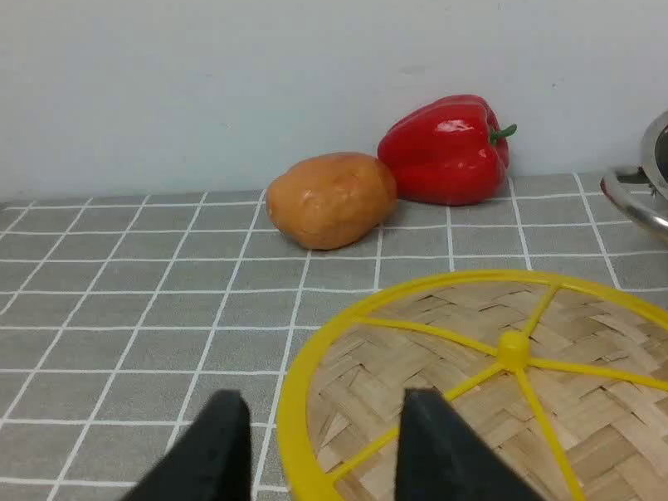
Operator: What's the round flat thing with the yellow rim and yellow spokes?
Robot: It looks like a woven basket or tray, possibly turned upside down.
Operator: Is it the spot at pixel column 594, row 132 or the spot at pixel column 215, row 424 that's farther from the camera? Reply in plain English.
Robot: Of the spot at pixel column 594, row 132 and the spot at pixel column 215, row 424, the one sitting further away is the spot at pixel column 594, row 132.
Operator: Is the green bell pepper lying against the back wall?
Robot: The bell pepper is red, not green.
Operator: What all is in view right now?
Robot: A red bell pepper, a brownish-orange lumpy item like a potato, a yellow-rimmed woven piece, part of a shiny metal item at the right edge, and dark gripper fingers over a grey tiled surface.
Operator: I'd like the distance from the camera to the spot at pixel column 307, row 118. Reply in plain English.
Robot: From the viewpoint of this photo, the spot at pixel column 307, row 118 is 22.3 inches away.
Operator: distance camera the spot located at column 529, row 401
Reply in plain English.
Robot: Measured from the camera, the spot located at column 529, row 401 is 13.0 inches away.
